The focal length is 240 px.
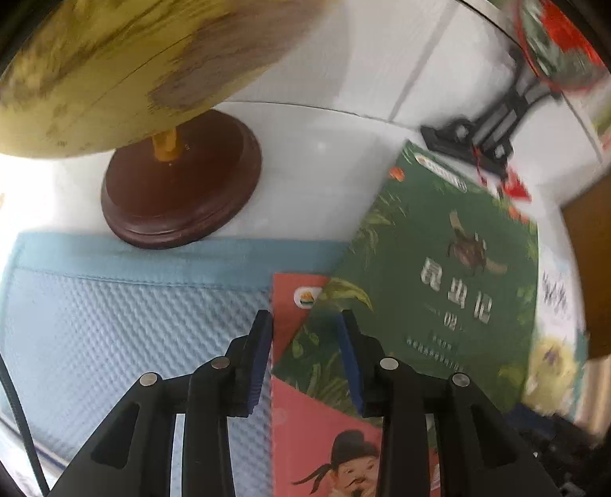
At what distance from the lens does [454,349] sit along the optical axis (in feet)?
0.43

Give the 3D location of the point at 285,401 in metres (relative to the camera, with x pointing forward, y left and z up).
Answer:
(0.113, 0.010, -0.082)

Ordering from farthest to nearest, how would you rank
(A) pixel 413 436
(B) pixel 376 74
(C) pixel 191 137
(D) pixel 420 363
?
(B) pixel 376 74 > (C) pixel 191 137 > (D) pixel 420 363 > (A) pixel 413 436

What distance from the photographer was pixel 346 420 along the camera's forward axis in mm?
112

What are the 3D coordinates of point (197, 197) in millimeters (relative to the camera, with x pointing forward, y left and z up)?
(148, 71, 34)

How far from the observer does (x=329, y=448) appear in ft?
0.34

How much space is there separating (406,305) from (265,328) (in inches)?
3.52

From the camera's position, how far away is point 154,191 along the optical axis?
0.470 ft

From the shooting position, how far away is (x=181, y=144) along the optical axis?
0.16m

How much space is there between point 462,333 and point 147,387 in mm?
180

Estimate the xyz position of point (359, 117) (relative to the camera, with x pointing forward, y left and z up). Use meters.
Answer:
(0.240, -0.060, 0.145)

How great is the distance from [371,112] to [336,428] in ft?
0.94

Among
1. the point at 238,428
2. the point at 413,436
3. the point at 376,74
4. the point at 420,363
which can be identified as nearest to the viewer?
the point at 413,436

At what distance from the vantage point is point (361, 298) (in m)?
0.14

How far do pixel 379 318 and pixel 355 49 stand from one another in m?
0.24

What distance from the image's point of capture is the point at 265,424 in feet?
0.36

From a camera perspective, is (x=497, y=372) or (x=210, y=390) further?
(x=497, y=372)

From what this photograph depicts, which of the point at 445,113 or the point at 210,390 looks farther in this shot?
the point at 445,113

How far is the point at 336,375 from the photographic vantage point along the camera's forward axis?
12.0cm

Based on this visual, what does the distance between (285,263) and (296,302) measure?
1.09 inches

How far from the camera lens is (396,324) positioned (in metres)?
0.14

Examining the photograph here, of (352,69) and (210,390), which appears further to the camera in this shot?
(352,69)

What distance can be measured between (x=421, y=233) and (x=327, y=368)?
0.12m
